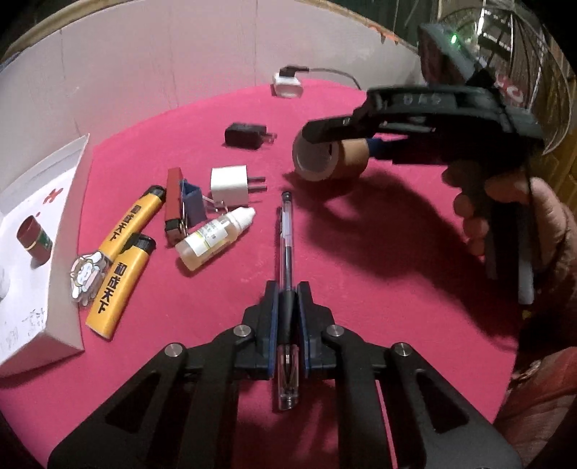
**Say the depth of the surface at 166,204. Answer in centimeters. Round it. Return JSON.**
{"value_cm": 15}

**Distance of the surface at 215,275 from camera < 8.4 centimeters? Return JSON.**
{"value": false}

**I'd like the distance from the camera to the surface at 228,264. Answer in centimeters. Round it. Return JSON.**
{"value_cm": 14}

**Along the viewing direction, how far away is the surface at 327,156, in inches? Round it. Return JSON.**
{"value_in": 7}

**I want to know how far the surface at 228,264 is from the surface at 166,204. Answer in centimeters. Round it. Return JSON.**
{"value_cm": 7}

